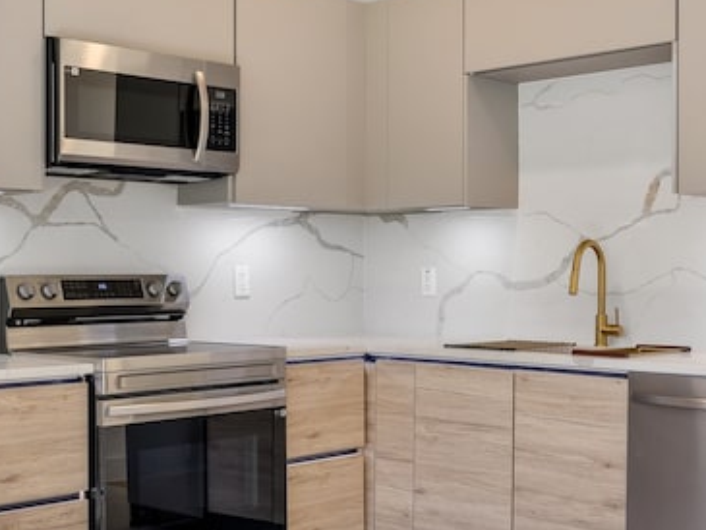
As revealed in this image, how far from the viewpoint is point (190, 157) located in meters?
3.76

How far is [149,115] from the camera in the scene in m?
3.65

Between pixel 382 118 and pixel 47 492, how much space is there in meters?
1.94

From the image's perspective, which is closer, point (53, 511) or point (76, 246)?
point (53, 511)

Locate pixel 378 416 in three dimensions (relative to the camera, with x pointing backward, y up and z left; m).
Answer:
(-4.02, -0.53, -0.09)

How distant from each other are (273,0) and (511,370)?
156 centimetres

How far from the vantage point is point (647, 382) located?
10.7ft

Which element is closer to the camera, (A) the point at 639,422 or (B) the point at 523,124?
(A) the point at 639,422

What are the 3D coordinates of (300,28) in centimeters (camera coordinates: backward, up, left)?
(-417, 86, 19)

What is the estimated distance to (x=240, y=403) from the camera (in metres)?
3.59

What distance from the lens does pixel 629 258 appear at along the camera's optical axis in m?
3.95

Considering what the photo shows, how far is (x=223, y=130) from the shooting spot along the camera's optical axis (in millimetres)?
3859

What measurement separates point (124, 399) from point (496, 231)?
171 centimetres

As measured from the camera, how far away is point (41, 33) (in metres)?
3.42

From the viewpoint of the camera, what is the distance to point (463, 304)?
177 inches

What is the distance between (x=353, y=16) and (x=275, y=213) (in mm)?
815

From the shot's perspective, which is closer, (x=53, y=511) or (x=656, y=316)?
(x=53, y=511)

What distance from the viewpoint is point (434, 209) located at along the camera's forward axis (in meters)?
4.31

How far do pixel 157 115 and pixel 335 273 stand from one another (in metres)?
1.30

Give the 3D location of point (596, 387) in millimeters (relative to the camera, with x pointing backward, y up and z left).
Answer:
(-3387, -362, -719)

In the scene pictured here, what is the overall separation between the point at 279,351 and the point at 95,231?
770 millimetres
